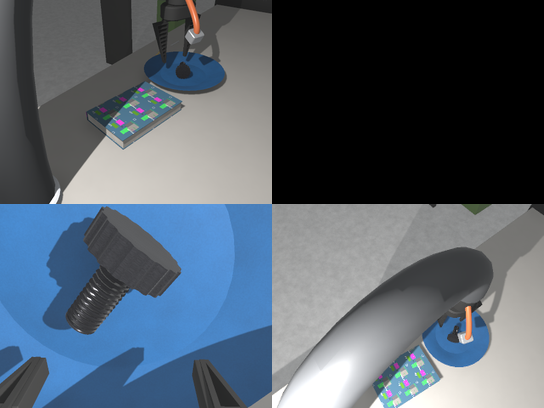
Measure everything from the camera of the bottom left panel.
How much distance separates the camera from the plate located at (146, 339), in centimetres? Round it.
14
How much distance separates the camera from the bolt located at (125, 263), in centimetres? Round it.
8
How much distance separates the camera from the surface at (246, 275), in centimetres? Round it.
12
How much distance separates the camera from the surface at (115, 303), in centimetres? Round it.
11
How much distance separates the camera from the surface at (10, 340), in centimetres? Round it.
14
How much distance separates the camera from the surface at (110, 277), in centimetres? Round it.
10
